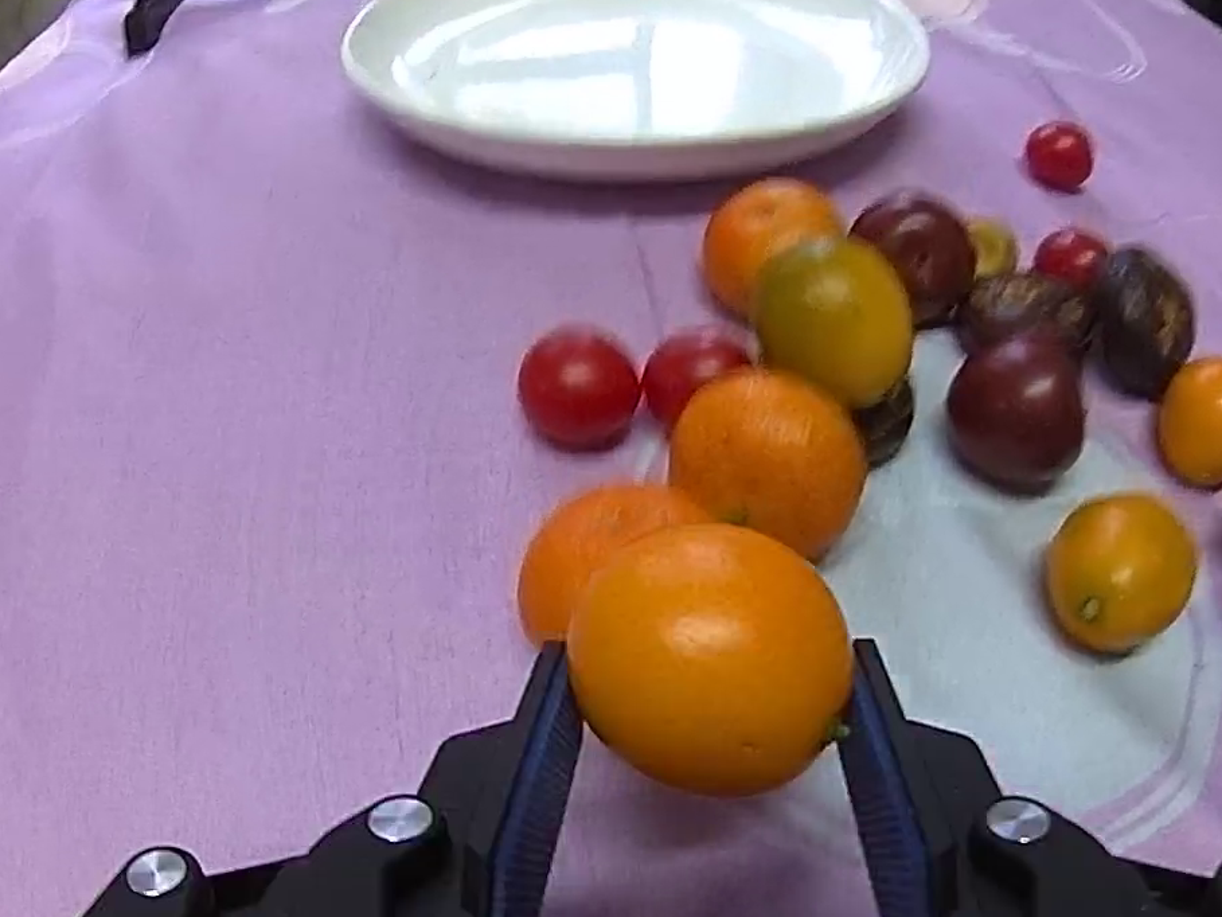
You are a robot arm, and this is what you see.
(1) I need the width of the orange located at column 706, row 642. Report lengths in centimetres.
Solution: 3.6 cm.
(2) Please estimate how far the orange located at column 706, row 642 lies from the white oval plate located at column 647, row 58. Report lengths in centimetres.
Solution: 32.6 cm.
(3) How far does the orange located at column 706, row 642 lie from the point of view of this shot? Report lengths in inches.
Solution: 3.8 in.
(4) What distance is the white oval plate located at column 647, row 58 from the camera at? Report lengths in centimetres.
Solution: 34.8 cm.
